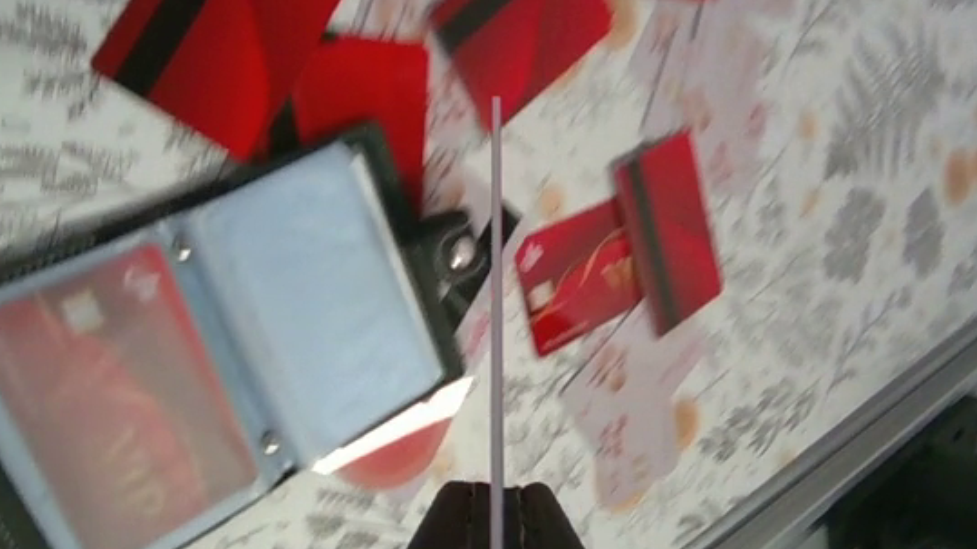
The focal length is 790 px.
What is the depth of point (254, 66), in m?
0.253
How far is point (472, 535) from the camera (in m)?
0.079
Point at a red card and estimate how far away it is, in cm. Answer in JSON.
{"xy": [211, 42], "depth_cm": 24.5}
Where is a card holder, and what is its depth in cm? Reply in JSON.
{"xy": [131, 377], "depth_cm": 23.2}
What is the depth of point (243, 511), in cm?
26.1
